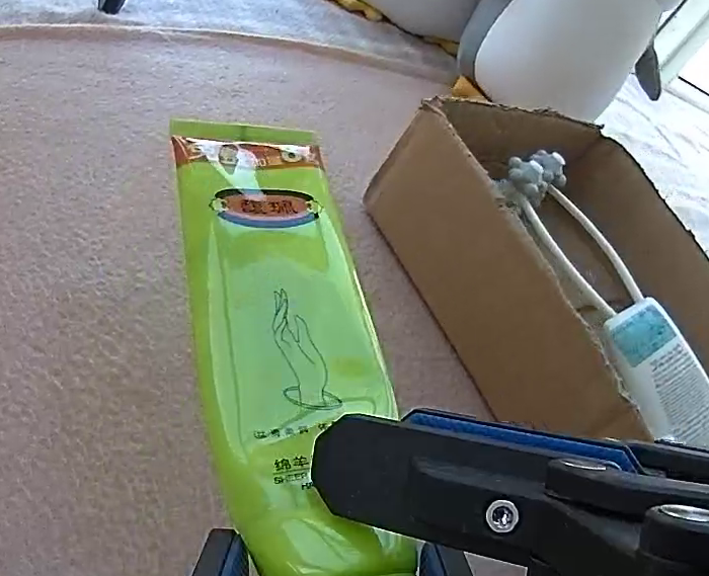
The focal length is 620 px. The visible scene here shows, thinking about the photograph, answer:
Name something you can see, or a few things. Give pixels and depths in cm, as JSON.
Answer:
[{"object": "pink mat", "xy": [7, 178], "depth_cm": 21.6}, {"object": "bright green tube", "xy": [281, 320], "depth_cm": 14.1}]

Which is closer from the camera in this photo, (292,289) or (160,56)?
(292,289)

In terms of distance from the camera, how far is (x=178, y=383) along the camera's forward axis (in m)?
0.196

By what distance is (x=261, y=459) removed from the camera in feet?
0.383

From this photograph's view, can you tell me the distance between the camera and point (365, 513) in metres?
0.096

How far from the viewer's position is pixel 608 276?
36.5cm

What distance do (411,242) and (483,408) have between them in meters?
0.078

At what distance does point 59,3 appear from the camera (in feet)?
1.020

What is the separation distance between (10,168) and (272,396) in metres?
0.167

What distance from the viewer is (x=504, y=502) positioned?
0.264 feet

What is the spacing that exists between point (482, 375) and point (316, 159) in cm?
11.9

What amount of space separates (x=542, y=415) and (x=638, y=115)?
2.032ft

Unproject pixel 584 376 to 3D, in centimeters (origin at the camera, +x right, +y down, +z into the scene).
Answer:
(8.2, 2.9, 20.9)

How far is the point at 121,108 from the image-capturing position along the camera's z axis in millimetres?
270

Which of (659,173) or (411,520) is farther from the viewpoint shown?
(659,173)

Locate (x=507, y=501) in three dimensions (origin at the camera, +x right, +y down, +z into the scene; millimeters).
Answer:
(21, 29, 80)

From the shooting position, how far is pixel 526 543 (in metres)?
0.077

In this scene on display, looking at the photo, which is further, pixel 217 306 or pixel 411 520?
pixel 217 306
